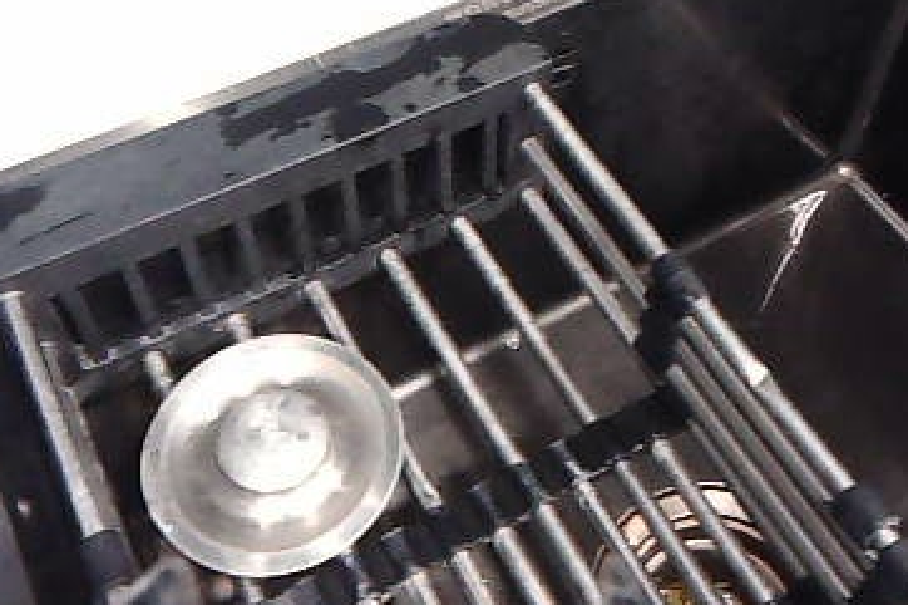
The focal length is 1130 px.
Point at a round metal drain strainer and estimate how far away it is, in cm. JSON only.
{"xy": [272, 453], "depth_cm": 37.4}
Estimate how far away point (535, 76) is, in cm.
42.0
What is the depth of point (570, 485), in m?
0.388
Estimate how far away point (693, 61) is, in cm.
51.0
